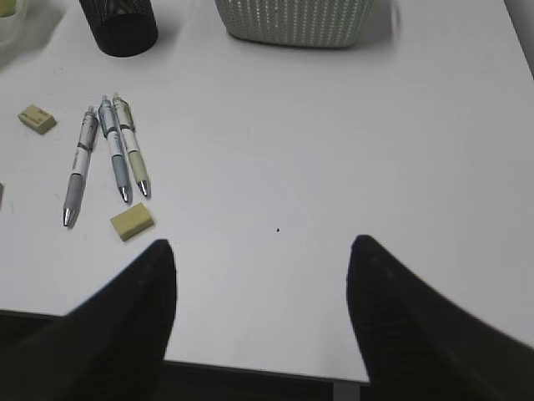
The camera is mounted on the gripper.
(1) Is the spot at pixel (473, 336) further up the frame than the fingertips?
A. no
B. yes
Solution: A
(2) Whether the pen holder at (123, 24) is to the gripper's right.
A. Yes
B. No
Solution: B
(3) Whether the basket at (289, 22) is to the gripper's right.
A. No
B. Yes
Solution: B
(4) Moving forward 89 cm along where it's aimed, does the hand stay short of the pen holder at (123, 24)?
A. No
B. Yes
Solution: A
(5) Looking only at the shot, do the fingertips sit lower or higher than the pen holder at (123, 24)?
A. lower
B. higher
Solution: A
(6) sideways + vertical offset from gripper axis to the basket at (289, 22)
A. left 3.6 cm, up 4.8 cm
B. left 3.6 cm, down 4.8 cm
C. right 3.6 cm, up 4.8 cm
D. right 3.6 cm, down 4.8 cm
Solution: C
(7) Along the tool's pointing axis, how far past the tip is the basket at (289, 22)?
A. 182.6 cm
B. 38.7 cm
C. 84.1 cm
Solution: B
